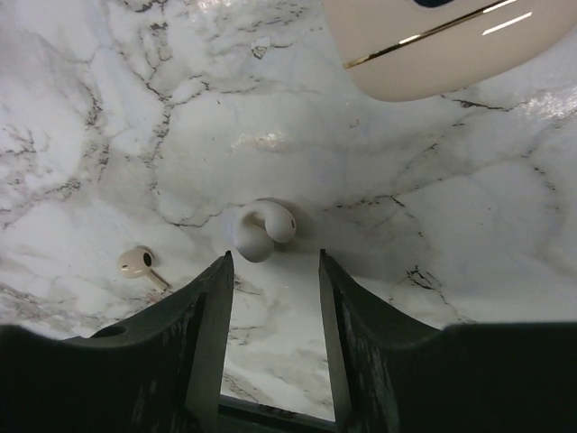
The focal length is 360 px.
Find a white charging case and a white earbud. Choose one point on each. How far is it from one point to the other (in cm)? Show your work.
White charging case: pixel (406, 50), depth ≈ 7.8 cm
White earbud: pixel (253, 241), depth ≈ 14.7 cm
Offset in the image plane ≈ 6.2 cm
Depth offset = 14.7 - 7.8 = 6.9 cm
Distance = √(offset in the image plane² + depth offset²) = √(6.2² + 6.9²) = 9.3 cm
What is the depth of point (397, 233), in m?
0.132
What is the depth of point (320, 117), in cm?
11.7
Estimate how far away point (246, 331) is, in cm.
19.9
